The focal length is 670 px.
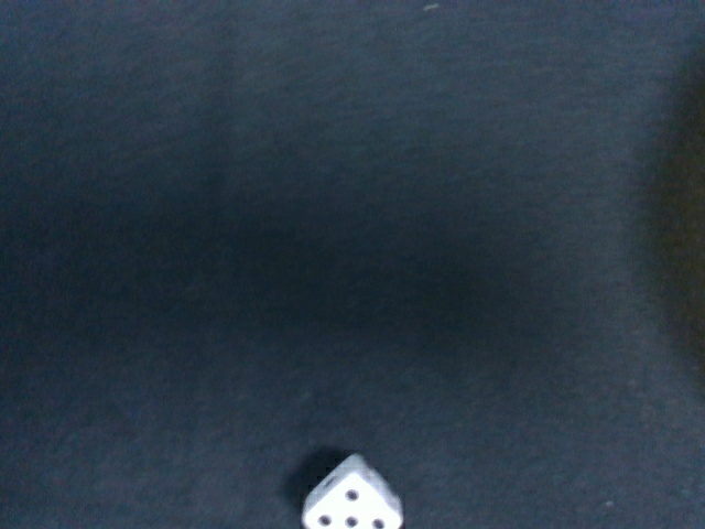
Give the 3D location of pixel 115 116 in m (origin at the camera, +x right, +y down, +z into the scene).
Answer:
(-0.058, -0.036, 0.164)

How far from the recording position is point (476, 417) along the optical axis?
16.2 centimetres

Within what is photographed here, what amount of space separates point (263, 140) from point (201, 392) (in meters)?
0.063

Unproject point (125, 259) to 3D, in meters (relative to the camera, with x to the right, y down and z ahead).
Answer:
(-0.056, -0.001, 0.164)

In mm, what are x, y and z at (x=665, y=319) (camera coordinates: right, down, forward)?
(75, 13, 162)

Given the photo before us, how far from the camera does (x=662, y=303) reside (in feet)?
0.530

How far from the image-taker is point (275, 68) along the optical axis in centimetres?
16.3

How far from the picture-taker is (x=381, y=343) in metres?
0.163

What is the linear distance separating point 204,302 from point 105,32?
7.0 cm

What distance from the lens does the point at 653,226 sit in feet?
0.531

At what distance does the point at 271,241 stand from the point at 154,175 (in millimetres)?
33

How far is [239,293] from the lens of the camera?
0.536 ft

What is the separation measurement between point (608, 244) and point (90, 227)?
12.5cm

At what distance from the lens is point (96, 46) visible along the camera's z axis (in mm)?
164

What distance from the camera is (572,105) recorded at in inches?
6.38

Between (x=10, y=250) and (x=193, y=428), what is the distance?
62mm

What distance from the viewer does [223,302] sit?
0.163 m

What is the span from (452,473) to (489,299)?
0.141ft
